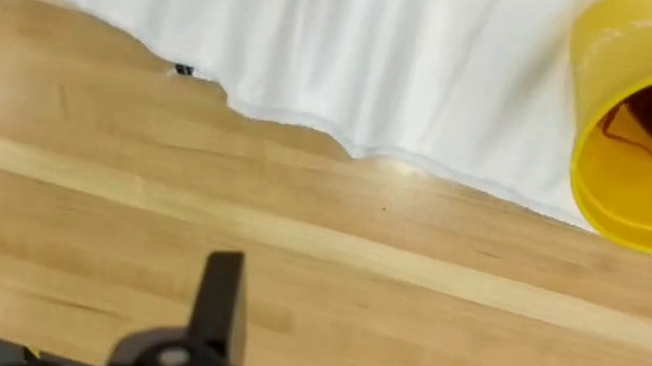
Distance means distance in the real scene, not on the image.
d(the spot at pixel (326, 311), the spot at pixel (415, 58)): 20.8 centimeters
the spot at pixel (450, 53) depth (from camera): 42.7 centimeters
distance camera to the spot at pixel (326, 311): 55.0 centimeters
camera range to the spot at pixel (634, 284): 49.9 centimeters
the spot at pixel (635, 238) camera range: 34.1 centimeters
